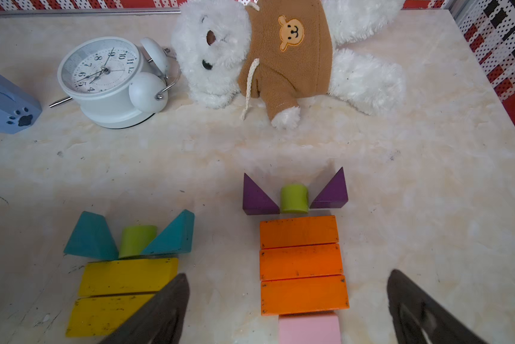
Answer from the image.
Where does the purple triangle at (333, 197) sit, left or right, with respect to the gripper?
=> Right, as far as I can tell.
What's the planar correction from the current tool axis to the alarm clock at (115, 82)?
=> It's 22.3 cm left and 6.9 cm up.
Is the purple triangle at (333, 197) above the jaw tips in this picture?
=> Yes.
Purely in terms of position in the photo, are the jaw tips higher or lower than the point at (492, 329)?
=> The jaw tips are higher in the photo.
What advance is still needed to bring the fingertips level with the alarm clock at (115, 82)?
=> About 22.2 cm.
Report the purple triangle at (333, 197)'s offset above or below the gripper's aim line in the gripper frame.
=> It's 3.9 cm down in the gripper's frame.
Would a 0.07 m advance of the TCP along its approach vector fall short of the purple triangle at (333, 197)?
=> Yes
